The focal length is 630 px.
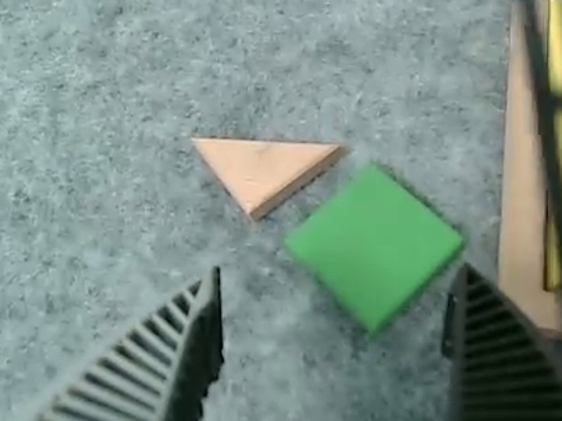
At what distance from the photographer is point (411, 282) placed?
16.0cm

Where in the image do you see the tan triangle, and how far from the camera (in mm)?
(263,164), 187 mm

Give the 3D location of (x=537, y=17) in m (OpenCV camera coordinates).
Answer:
(0.072, -0.054, 0.175)

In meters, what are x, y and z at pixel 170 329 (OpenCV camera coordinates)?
(-0.019, 0.020, 0.107)

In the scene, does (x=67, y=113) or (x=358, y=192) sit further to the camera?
(x=67, y=113)

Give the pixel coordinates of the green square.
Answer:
(373, 245)

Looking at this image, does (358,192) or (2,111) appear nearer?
(358,192)

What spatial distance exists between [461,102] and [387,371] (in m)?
0.082

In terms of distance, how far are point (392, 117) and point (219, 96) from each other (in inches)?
2.26

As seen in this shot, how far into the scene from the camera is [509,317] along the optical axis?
0.358ft

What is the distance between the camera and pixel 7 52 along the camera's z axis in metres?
0.237

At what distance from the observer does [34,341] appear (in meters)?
0.189

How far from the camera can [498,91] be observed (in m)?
0.185

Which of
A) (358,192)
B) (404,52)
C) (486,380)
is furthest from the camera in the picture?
(404,52)

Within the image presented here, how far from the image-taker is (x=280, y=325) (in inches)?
6.87

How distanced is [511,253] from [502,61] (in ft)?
0.210

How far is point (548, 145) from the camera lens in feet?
0.530

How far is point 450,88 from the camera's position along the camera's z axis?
19.0 centimetres

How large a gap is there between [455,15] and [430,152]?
0.049 metres
